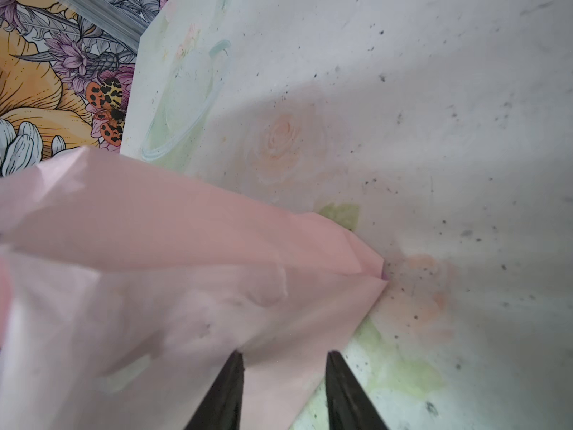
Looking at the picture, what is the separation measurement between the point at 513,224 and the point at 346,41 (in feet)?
0.505

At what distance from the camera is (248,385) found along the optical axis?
10.7 cm

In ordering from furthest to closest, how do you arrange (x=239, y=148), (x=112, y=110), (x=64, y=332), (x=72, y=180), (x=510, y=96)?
(x=112, y=110), (x=239, y=148), (x=510, y=96), (x=72, y=180), (x=64, y=332)

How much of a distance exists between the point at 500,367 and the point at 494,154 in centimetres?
8.7

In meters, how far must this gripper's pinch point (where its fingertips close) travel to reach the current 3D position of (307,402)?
0.085

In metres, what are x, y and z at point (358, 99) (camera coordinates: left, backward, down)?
(-0.048, -0.167, -0.072)

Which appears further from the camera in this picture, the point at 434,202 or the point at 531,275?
the point at 434,202

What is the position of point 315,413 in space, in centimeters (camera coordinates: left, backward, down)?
(-1.8, -14.7, 11.8)

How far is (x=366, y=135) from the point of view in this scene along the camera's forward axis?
0.518ft

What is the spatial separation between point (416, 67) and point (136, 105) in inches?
22.48

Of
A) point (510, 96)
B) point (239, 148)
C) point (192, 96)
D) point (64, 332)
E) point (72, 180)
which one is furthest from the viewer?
point (192, 96)

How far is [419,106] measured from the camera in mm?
139

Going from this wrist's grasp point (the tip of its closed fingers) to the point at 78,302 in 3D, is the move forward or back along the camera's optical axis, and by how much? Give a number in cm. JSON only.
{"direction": "back", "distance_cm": 3.2}

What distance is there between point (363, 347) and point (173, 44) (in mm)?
521

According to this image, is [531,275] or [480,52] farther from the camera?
[480,52]

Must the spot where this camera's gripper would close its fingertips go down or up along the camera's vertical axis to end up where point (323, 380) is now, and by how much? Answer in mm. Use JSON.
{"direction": "down", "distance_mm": 42}

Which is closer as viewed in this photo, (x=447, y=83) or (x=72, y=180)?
(x=72, y=180)

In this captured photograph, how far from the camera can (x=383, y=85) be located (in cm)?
15.6

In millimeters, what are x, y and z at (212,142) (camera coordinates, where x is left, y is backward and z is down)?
(87, -288, -78)

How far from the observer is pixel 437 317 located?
0.116 m

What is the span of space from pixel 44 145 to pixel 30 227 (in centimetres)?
67.0

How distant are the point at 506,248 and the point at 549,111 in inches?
2.21

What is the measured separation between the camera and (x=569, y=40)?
0.345ft

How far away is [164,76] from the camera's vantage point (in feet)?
1.441

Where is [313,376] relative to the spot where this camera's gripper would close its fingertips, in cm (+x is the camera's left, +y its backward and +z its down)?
(-1.8, -4.5, 3.3)

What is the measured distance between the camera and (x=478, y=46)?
0.413 ft

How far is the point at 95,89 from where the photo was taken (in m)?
0.591
